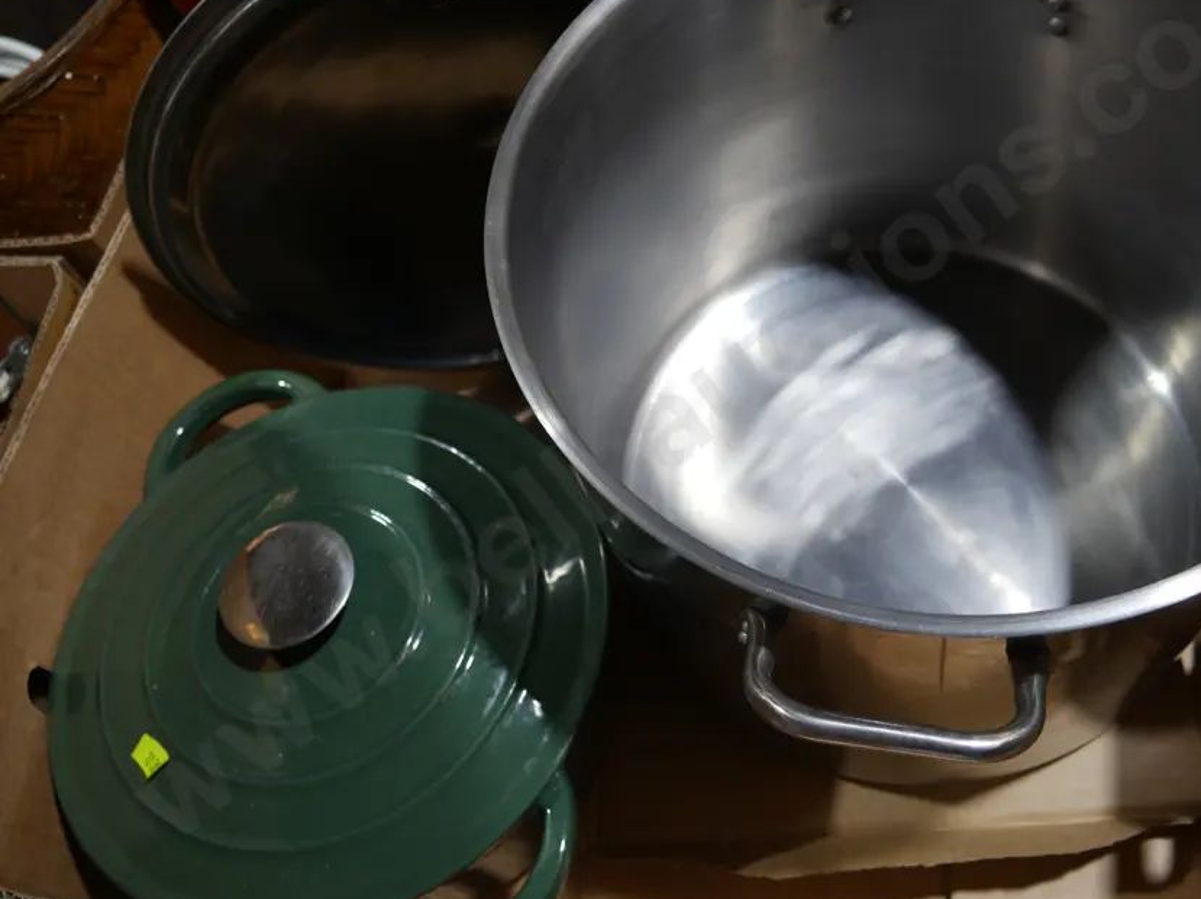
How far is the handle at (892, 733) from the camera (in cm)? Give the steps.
Edges: (742, 671), (1046, 706)
True span ≈ 10.0 cm
Span in pixels = sqrt((1046 - 742)^2 + (706 - 671)^2) = 306 px
Focal length ≈ 1200 px
Distance = focal length * true span / span in pixels = 1200 * 10.0 / 306 = 39.2 cm
